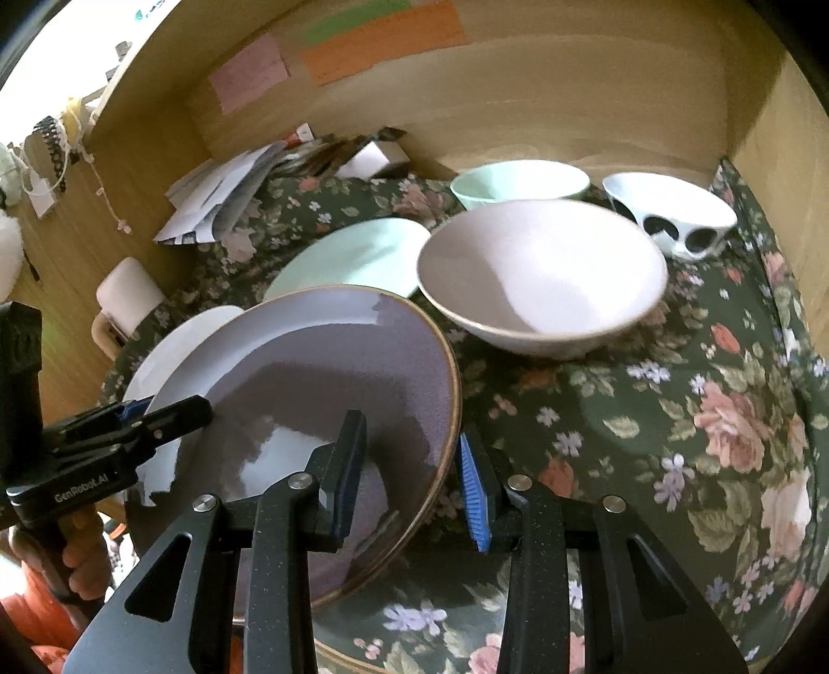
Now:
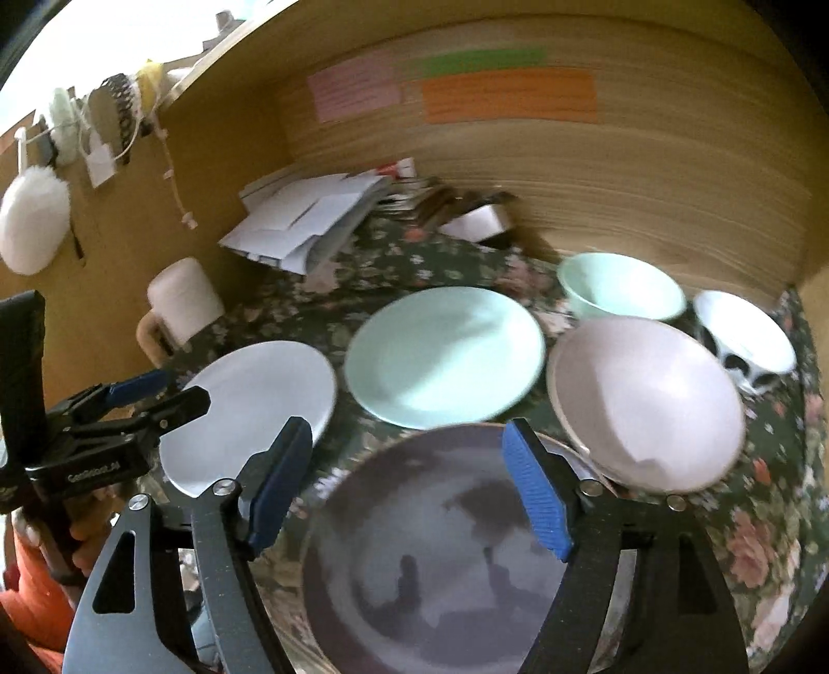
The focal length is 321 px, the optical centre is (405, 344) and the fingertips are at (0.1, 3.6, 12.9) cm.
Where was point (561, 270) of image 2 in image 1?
[453, 183]
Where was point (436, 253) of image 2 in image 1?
[331, 196]
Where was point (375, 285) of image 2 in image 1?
[286, 241]
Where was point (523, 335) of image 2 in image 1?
[418, 247]
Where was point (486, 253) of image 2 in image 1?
[377, 184]
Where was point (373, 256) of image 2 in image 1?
[276, 214]
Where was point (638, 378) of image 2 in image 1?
[532, 254]
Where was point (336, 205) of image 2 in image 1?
[236, 177]
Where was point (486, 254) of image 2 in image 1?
[378, 185]
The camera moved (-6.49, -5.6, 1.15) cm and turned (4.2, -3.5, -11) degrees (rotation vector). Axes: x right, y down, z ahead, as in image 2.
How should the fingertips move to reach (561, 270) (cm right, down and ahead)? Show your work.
In image 1: (453, 183)
Lens distortion: too large to triangulate
Depth ~ 30.7 cm
Right of the camera ~ 16.7 cm
Down from the camera ~ -7.9 cm
From the fingertips = (right, down, depth) - fingertips = (16.7, -7.9, 30.7) - (0.1, 3.6, 12.9) = (16.6, -11.5, 17.8) cm
Is that point where the fingertips would close? no
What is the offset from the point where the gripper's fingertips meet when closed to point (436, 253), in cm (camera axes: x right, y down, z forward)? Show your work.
In image 1: (331, 196)
Lens distortion: too large to triangulate
Depth ~ 32.5 cm
Right of the camera ~ 3.2 cm
Down from the camera ~ -9.5 cm
From the fingertips = (right, down, depth) - fingertips = (3.2, -9.5, 32.5) - (0.1, 3.6, 12.9) = (3.1, -13.1, 19.6) cm
Is that point where the fingertips would close? no
